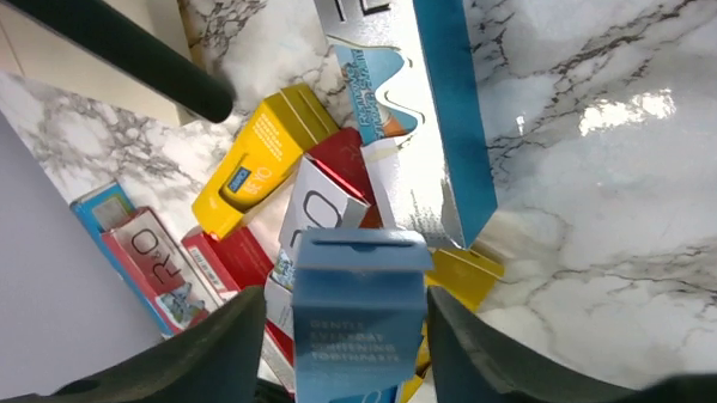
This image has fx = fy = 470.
which way should the gripper go, right or left, to give the yellow box seen at (x=290, y=123) more room?
Answer:
Right
Compared with the light-blue box seen at (x=358, y=304), is the yellow box seen at (x=290, y=123) farther from the camera or closer to it?
Answer:
Farther
When the yellow box seen at (x=290, y=123) is moved to the light-blue box seen at (x=358, y=304), is the motion up or down in the image?
Answer:
Down
